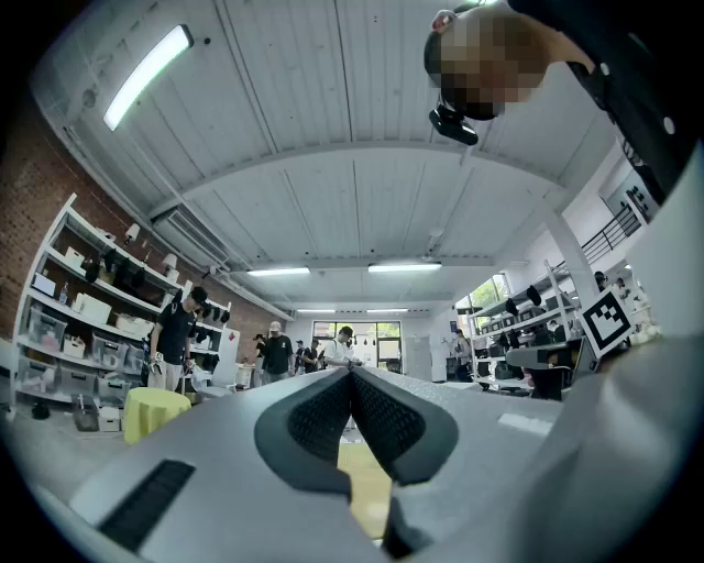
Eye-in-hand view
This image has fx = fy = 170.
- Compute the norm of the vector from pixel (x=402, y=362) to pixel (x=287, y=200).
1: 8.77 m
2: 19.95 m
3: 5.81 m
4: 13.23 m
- 3
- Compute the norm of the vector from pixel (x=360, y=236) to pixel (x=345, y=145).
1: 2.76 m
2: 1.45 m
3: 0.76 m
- 2
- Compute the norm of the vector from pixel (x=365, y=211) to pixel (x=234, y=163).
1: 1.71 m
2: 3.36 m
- 1
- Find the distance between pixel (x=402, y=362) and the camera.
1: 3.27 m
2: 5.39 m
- 2
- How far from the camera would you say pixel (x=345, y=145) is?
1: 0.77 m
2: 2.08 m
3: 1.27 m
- 3
